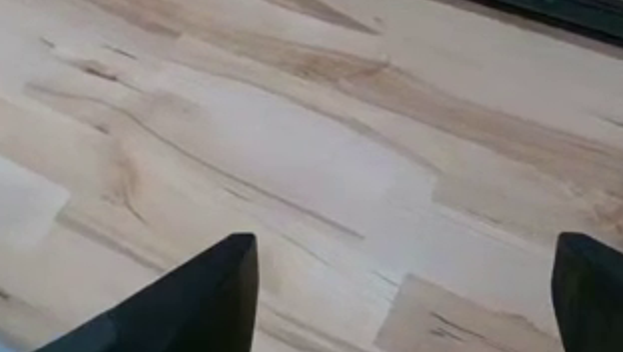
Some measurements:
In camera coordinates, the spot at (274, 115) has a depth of 41.5 cm.
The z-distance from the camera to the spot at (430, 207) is 37.0 cm.
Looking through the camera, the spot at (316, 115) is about 40.9 cm away.
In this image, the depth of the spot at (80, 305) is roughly 38.9 cm.
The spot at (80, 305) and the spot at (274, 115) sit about 16.2 cm from each other.
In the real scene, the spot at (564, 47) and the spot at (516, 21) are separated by 3.5 cm, point to point.
